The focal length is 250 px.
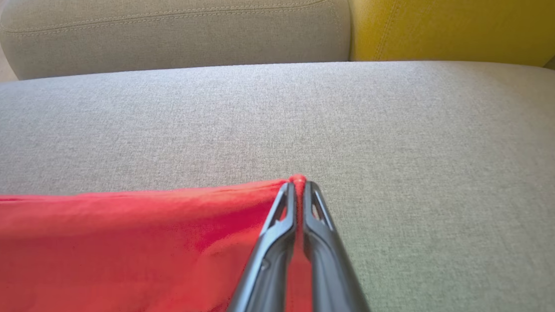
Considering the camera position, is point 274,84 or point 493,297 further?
point 274,84

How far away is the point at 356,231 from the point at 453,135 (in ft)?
0.35

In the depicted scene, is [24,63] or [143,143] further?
[24,63]

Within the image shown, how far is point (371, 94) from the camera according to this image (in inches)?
8.19

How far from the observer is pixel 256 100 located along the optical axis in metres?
0.22

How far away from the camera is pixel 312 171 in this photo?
0.17m

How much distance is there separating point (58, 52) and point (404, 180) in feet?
1.70

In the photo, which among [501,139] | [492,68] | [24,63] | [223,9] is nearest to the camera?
[501,139]

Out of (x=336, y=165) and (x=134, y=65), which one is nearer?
(x=336, y=165)

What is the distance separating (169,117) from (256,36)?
0.22 meters

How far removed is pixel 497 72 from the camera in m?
0.21

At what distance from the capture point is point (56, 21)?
38.9 cm

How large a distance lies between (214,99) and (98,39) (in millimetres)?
290

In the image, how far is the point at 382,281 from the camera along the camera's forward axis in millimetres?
127

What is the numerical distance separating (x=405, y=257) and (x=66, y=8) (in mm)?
541

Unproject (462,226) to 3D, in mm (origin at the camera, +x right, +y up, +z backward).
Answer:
(111, -42, -137)

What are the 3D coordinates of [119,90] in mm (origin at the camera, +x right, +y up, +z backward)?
(-154, 64, -253)

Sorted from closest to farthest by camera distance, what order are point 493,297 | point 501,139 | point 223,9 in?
point 493,297 → point 501,139 → point 223,9

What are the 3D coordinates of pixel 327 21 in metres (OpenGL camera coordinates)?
(0.075, 0.201, -0.374)

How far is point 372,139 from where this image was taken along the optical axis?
179 mm

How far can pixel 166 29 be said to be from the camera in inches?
14.72

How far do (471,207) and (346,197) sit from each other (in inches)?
3.06

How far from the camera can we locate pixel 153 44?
1.254 ft
